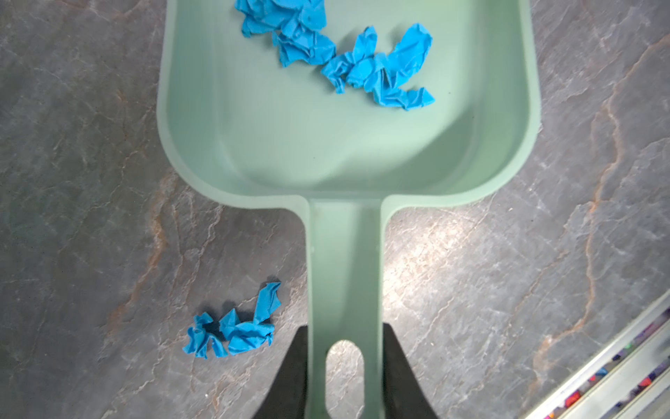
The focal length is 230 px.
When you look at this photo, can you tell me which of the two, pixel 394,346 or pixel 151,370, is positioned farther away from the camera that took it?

pixel 151,370

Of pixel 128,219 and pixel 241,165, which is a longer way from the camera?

pixel 128,219

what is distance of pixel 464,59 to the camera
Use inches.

4.7

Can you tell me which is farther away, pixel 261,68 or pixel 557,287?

pixel 557,287

